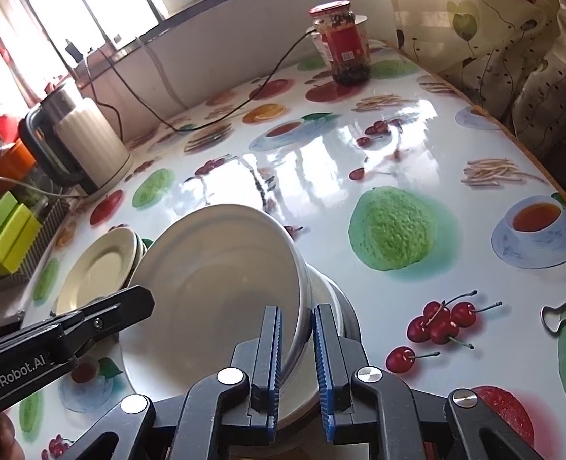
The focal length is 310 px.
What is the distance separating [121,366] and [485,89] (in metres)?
0.660

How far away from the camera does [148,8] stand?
20.89 inches

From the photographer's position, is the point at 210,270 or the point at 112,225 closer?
the point at 210,270

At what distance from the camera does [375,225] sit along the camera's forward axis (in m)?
0.255

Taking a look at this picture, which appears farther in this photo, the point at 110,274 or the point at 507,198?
the point at 110,274

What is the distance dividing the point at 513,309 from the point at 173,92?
0.763m

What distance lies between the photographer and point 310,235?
0.903 ft

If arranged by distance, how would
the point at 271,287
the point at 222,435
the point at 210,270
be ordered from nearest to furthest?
the point at 222,435
the point at 271,287
the point at 210,270

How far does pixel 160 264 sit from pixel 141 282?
0.62 inches

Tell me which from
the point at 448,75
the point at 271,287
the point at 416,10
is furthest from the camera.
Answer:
the point at 448,75

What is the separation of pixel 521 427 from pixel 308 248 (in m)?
0.216

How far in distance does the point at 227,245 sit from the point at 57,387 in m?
0.318

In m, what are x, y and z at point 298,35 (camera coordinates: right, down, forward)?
(0.032, -0.427, 0.591)

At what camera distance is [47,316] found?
1.206 ft

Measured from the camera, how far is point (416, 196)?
25.6cm

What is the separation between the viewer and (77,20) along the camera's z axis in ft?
1.698

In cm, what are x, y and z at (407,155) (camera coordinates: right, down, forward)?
(12.7, -7.6, 29.5)

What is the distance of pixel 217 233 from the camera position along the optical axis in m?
0.168

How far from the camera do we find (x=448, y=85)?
36.3 cm

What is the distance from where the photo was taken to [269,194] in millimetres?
337

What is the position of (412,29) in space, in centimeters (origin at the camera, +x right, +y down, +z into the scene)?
(24.5, -38.8, 47.3)

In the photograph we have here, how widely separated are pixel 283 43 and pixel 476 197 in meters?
0.564

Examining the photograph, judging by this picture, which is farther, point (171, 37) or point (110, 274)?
point (171, 37)
